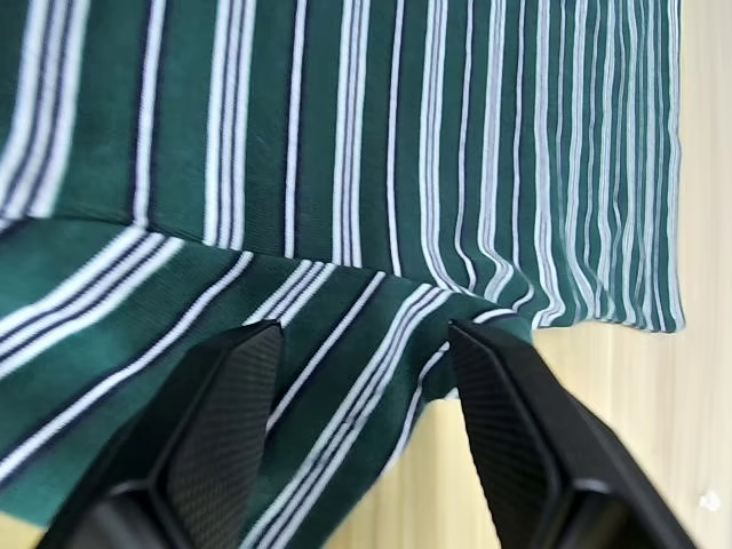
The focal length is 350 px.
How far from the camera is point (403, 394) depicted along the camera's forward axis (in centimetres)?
12.3

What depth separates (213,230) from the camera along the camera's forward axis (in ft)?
0.352

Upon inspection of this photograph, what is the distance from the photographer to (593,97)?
0.214 meters

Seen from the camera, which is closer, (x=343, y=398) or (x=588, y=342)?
(x=343, y=398)

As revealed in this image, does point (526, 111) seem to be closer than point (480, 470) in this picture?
No

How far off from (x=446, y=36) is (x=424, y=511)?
0.656ft

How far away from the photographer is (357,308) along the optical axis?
0.402 feet

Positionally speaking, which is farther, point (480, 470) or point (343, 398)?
point (343, 398)

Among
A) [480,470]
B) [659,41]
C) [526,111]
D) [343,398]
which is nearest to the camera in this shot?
[480,470]

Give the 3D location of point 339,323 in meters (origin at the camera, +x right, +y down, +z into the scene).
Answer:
(-0.010, 0.010, 0.119)

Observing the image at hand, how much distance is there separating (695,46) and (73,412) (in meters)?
0.513

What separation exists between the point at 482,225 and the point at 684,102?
274 mm

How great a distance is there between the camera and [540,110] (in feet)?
0.621

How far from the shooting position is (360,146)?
135mm

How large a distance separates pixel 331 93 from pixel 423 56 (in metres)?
0.050

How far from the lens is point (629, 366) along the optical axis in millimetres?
234

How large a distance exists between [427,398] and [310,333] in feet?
0.160

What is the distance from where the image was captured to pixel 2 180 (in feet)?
0.293

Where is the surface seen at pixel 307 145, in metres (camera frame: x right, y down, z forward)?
(-0.021, -0.053, 0.124)

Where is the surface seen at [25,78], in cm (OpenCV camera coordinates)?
(-9.0, -5.7, 8.9)

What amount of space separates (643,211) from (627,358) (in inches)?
4.15

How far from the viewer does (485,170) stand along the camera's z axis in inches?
6.79

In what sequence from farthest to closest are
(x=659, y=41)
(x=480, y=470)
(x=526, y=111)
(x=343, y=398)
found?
1. (x=659, y=41)
2. (x=526, y=111)
3. (x=343, y=398)
4. (x=480, y=470)
